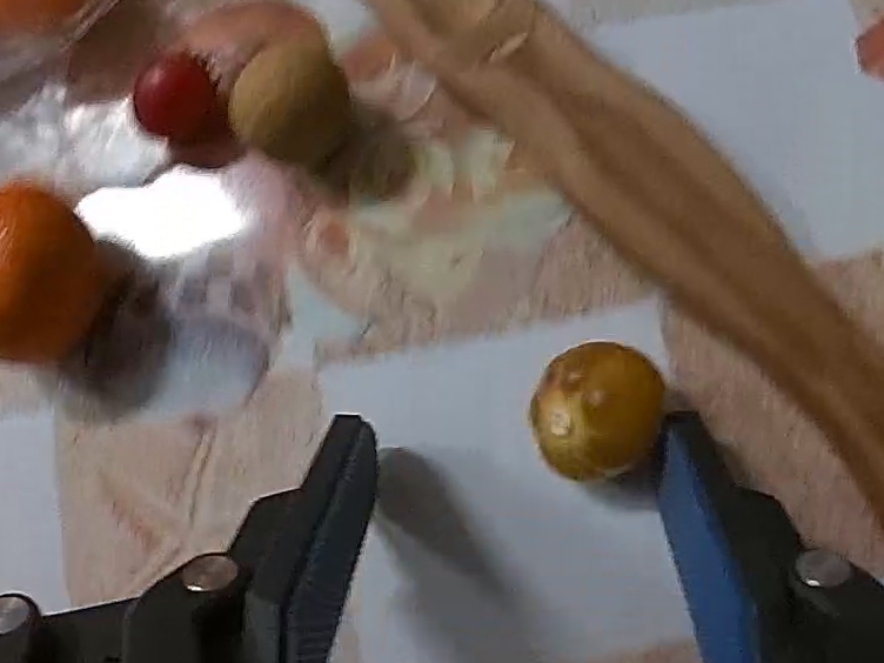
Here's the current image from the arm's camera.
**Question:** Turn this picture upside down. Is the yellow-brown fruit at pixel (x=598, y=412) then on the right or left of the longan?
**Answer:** left

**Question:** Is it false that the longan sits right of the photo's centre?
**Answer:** yes

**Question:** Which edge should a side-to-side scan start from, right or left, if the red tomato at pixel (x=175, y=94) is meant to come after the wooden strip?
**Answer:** right

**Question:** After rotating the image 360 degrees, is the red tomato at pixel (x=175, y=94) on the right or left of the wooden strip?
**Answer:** left

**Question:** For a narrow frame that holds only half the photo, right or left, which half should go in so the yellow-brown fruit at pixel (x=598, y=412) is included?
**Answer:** right

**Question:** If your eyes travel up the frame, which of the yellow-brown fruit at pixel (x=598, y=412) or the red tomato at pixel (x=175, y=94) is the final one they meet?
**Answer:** the red tomato

